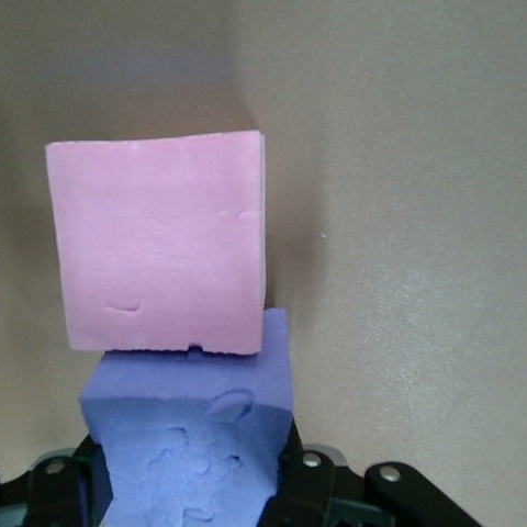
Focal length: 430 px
Planning a pinch grasp on the pink block at column 159, row 216: how wide is it? (Unit: cm) Tell me briefly.
About 6.0 cm across.
How far are the purple block at column 191, row 427 and the pink block at column 159, row 216 from each other? (Unit: cm) Answer in a sentence.
My estimate is 6.0 cm.
